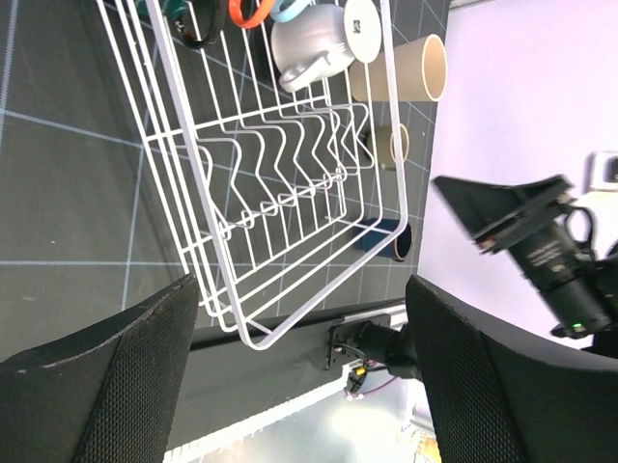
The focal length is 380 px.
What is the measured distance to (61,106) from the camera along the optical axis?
0.962ft

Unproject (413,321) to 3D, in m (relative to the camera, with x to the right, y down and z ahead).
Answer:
(0.034, 0.029, 0.125)

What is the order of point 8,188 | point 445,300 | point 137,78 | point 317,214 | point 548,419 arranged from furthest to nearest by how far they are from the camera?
point 317,214
point 137,78
point 8,188
point 445,300
point 548,419

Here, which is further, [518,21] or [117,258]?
[518,21]

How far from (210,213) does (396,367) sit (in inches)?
17.21

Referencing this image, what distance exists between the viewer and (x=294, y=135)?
0.502 metres

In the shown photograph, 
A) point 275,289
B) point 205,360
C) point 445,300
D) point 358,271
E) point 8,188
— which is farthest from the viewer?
point 358,271

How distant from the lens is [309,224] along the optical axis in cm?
54.4

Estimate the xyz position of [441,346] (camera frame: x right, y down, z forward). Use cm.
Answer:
(3.5, 3.0, 10.1)

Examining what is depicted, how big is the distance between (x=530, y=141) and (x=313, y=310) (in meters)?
0.601

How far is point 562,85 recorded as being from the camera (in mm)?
768

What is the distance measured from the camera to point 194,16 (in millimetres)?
367

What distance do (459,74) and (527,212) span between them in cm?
66.7

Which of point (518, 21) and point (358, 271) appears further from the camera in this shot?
point (518, 21)

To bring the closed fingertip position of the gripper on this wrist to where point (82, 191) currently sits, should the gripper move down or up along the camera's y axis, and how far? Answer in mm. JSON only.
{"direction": "up", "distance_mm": 53}

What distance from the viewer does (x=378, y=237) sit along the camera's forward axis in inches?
24.51

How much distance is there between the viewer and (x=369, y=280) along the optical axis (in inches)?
27.61

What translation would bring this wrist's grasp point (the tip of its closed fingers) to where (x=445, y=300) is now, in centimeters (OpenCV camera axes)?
(4.2, 0.1, -4.1)

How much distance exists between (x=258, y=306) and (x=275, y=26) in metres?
0.331

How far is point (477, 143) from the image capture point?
0.866m

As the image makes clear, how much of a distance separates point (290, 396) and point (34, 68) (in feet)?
1.581

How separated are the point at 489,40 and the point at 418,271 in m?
0.564

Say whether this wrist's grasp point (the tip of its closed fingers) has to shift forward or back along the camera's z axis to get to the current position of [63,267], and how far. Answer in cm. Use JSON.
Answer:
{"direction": "forward", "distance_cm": 15.7}

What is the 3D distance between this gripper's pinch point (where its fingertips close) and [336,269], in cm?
46.7

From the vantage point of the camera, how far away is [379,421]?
79.3cm

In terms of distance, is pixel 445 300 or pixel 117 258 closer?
pixel 445 300

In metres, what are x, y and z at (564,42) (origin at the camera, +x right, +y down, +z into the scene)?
(0.523, -0.392, 0.769)
